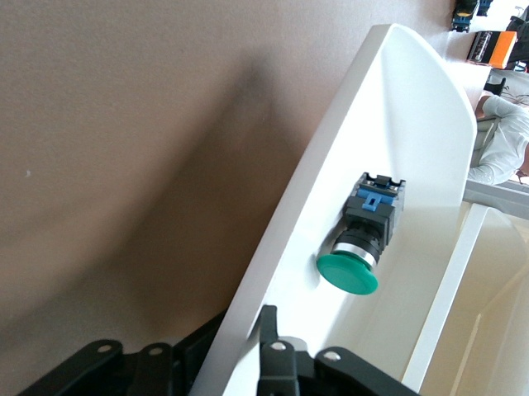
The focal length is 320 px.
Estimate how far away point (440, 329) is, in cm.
26.4
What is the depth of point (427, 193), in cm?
30.7
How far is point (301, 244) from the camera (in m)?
0.197
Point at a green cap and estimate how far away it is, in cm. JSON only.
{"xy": [344, 270], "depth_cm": 19.8}
